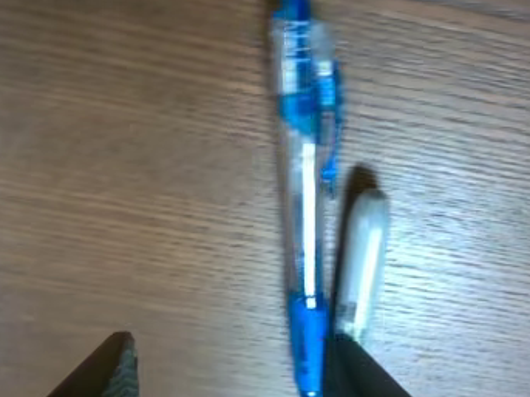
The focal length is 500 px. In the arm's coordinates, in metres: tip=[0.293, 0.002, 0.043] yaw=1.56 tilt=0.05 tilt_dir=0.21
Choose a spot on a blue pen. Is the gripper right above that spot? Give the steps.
Blue pen: pixel (302, 206)
Spot straight below the gripper: (230, 208)
Gap right in the image ~ 0.020 m
Gap up in the image ~ 0.002 m
Image right, in the arm's axes = (cos(yaw), sin(yaw)) = (cos(1.56), sin(1.56)) = (0.011, 1.000)
Image up, in the arm's axes = (-sin(yaw), cos(yaw)) = (-1.000, 0.011)
Move = gap right * image right + gap up * image up = 0.020 * (0.011, 1.000) + 0.002 * (-1.000, 0.011) = (-0.002, 0.020) m
Goal = tip + move = (0.293, 0.002) + (-0.002, 0.020) = (0.291, 0.022) m
Length of the move = sqrt((-0.002)**2 + 0.020**2) = 0.02010 m
Lined up (within 0.02 m)? 0.02010 >= 0.02, so no
